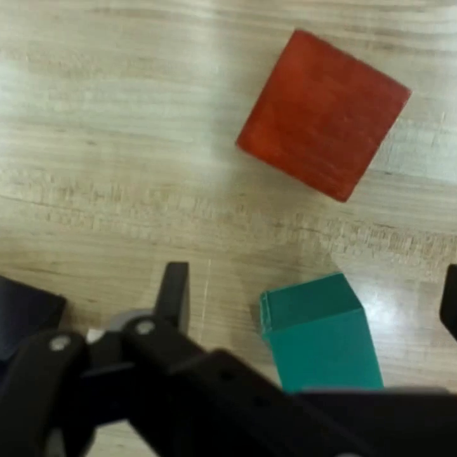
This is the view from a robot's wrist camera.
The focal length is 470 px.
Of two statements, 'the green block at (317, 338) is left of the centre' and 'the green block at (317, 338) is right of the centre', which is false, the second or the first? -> the first
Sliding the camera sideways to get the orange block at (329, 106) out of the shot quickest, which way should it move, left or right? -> left
